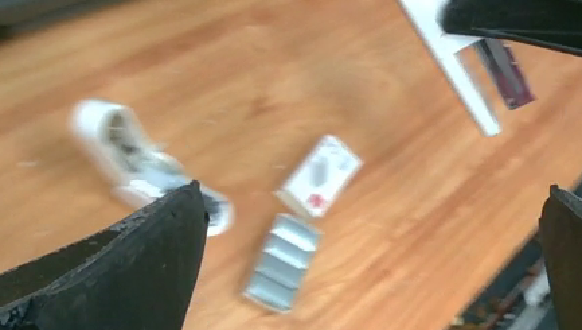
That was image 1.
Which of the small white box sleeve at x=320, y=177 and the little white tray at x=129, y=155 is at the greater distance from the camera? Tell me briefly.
The small white box sleeve, I'd say.
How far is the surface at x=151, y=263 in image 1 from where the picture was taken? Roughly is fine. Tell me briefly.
The surface at x=151, y=263 in image 1 sits about 117 mm away.
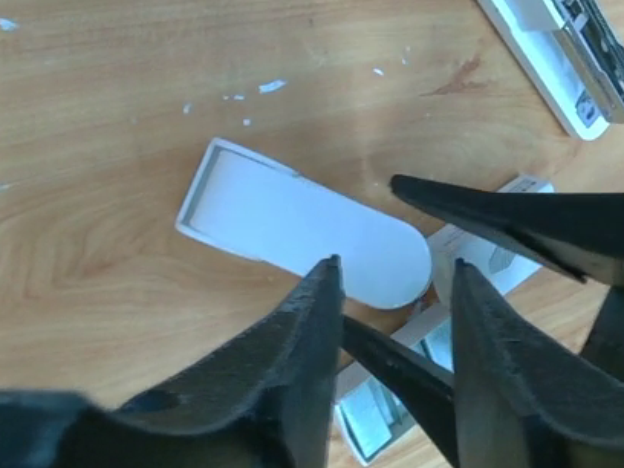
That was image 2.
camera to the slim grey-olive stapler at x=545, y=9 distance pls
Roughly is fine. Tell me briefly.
Close to 210 mm.
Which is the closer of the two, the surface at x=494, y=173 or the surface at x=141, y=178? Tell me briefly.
The nearer one is the surface at x=141, y=178.
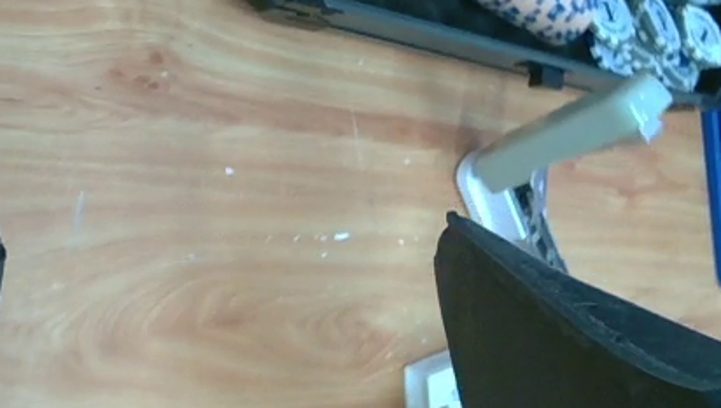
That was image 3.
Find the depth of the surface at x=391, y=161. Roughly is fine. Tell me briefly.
384 mm or so.
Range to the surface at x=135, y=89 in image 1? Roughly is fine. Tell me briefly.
Estimated at 380 mm.
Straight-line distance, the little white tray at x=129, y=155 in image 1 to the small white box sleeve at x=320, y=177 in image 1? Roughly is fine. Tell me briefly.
About 123 mm apart.
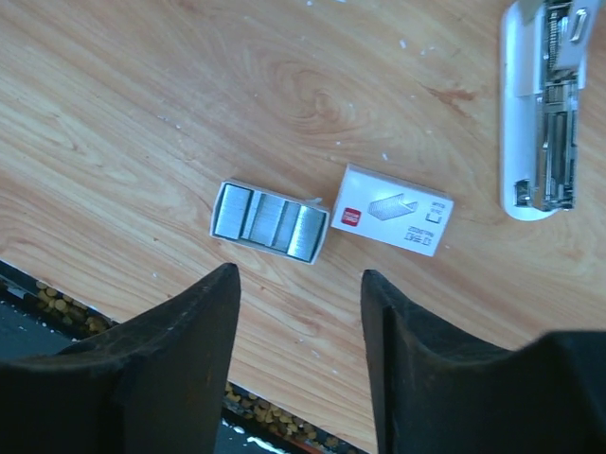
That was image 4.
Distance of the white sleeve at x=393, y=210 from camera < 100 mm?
No
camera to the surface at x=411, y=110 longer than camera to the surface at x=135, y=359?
Yes
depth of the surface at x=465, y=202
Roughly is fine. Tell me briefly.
212 mm.
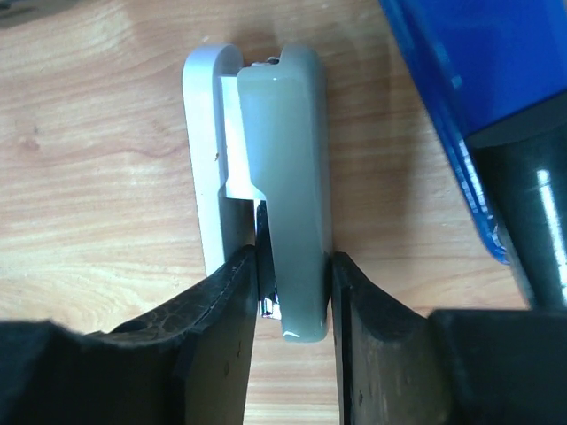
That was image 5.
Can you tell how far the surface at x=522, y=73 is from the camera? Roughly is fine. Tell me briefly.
66 mm from the camera.
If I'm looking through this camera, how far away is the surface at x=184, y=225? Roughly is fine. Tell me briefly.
164 mm.
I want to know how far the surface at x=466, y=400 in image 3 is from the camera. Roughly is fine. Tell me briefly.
It's about 140 mm away.
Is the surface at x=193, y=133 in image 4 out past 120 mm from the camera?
Yes
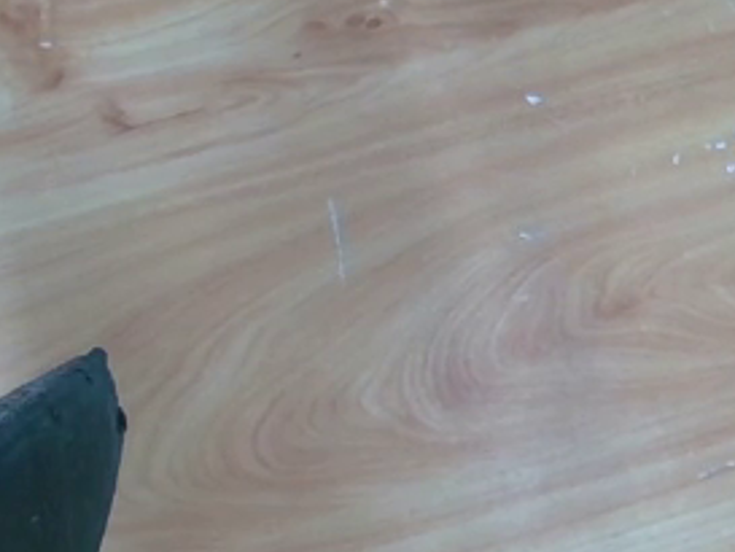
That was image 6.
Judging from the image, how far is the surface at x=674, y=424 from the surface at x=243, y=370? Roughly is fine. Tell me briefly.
Around 125 mm, point to point.
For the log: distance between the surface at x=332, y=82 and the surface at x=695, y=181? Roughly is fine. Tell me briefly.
Looks like 112 mm.
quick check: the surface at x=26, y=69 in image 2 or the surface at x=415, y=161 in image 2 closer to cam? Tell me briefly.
Closer: the surface at x=26, y=69 in image 2
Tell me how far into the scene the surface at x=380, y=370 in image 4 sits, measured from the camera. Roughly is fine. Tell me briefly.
About 99 mm from the camera.
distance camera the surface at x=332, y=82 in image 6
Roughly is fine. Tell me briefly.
325 mm from the camera.
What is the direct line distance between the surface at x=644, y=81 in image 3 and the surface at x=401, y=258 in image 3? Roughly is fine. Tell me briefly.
Looks like 140 mm.
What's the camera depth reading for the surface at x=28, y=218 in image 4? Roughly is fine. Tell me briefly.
That's 225 mm.
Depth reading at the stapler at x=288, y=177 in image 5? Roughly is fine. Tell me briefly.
Its depth is about 112 mm.
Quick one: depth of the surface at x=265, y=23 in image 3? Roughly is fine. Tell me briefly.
330 mm.
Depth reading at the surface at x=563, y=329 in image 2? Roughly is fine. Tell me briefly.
Around 287 mm.
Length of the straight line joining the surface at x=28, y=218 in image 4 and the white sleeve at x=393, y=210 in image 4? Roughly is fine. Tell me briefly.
Somewhere around 196 mm.
